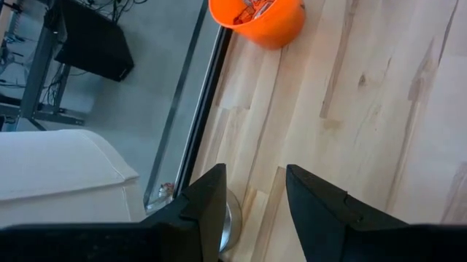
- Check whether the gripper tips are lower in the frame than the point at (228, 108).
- Yes.
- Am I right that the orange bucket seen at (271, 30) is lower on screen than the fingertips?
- No.
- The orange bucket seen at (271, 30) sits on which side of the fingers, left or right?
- Right.
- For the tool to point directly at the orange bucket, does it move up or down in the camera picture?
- Up.
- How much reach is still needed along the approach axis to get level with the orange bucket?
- Approx. 31.0 centimeters.
